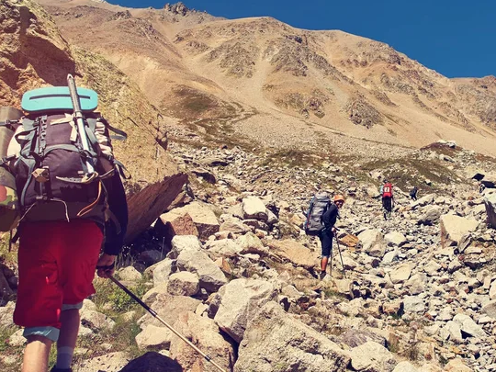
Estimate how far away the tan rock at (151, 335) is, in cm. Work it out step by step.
Endpoints: (135, 337), (171, 337)
Physical size ≈ 39.0 cm
Apparent size = 171 − 135 = 36 px
Focal length ≈ 440 px
Distance = focal length × physical size ÷ apparent size = 440 × 39.0 ÷ 36 = 476.7 cm
